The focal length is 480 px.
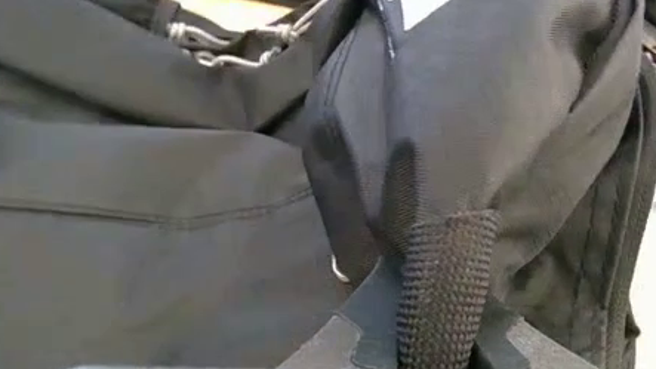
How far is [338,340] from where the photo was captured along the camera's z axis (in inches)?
2.55

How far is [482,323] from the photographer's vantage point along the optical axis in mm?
69

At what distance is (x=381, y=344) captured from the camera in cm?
6.3

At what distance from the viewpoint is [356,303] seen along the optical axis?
7.6cm

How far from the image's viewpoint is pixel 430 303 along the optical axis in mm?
67

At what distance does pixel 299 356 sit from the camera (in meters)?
0.061

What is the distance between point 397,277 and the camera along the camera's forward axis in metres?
0.086

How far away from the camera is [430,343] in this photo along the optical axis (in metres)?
0.065
